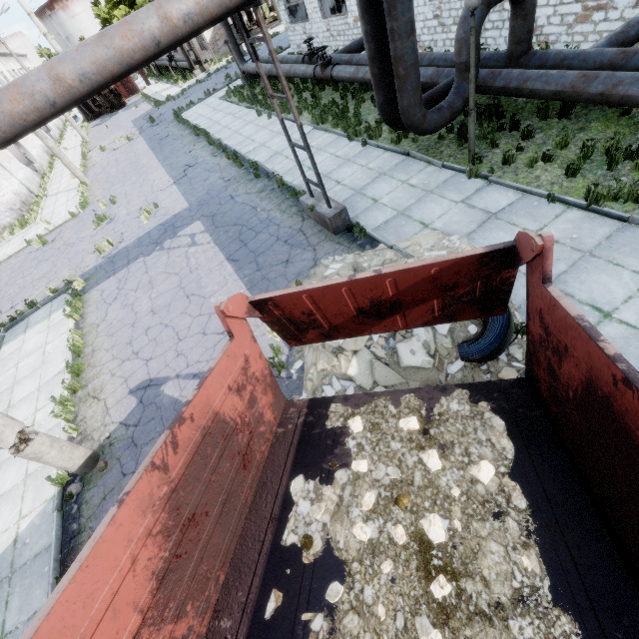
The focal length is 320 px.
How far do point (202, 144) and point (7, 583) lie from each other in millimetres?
19807

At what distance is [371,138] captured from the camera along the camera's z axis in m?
11.3

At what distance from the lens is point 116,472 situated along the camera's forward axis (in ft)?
21.4

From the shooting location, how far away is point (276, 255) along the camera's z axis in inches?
363

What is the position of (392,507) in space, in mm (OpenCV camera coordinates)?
(644, 1651, 2803)

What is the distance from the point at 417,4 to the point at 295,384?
17.4m

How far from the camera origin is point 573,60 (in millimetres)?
7785

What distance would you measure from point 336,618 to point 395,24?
9609 mm

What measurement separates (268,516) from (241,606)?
27.0 inches

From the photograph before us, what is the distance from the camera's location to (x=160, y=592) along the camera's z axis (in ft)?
7.13

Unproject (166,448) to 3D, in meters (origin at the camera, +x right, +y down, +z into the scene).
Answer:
(-1.16, 0.98, 2.42)

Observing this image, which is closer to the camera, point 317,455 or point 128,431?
point 317,455

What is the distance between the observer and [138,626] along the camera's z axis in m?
2.00

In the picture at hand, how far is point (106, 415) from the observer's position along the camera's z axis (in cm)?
762

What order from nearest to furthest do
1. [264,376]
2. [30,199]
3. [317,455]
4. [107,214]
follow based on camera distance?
1. [317,455]
2. [264,376]
3. [107,214]
4. [30,199]

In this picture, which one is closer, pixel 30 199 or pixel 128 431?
pixel 128 431

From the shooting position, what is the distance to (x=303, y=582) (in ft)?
8.41

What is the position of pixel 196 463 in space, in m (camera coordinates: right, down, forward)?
(-1.03, 1.21, 2.68)

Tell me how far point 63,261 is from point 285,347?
556 inches

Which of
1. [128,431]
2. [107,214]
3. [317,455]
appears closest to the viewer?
[317,455]

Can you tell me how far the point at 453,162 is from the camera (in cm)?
898

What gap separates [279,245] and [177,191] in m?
9.00
